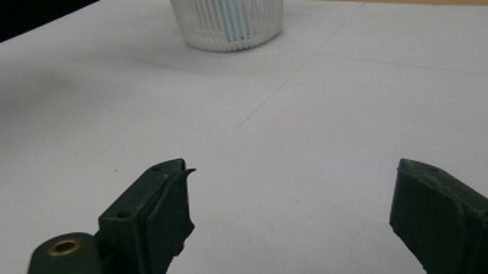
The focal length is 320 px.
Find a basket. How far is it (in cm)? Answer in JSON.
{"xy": [225, 22], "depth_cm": 31.3}
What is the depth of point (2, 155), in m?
0.260
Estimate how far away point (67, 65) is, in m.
0.386
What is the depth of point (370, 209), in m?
0.172
